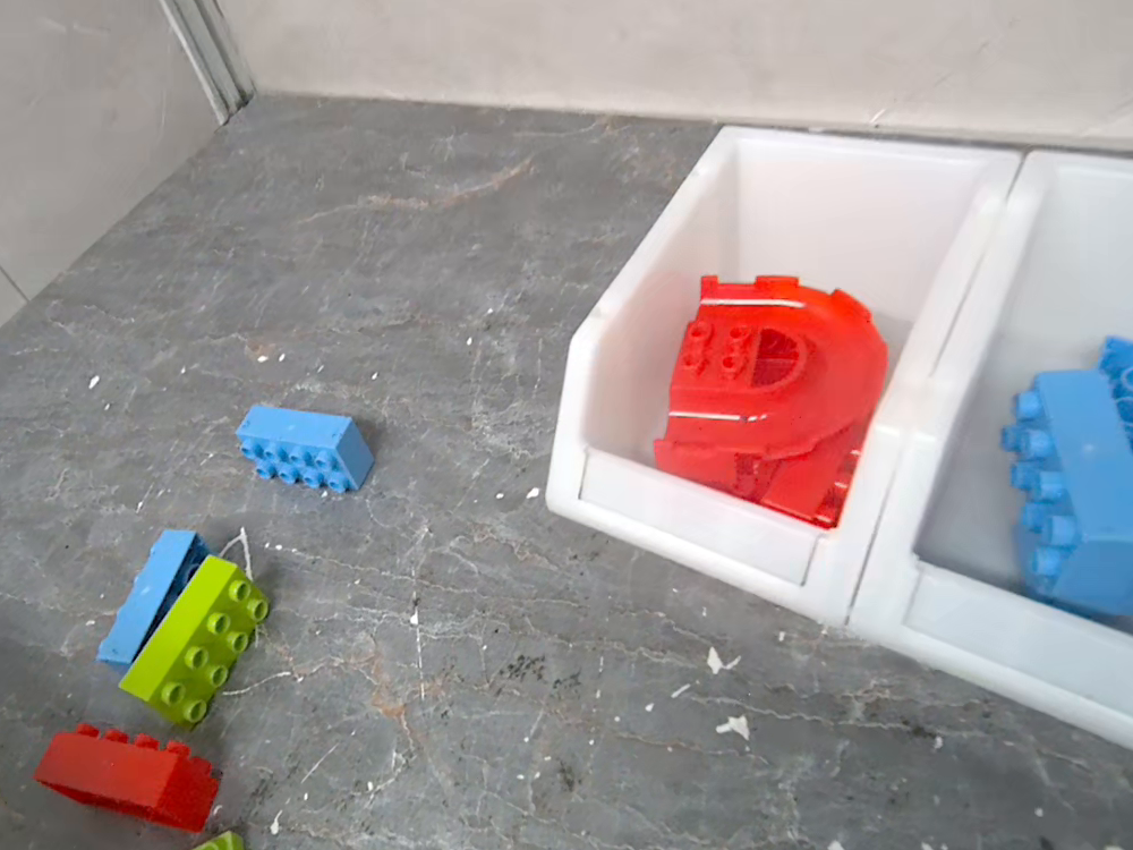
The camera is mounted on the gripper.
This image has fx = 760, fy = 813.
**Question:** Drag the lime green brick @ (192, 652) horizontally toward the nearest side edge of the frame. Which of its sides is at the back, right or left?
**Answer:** right

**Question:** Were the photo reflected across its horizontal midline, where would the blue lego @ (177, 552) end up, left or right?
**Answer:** left

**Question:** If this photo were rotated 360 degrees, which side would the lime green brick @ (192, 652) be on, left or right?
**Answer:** left

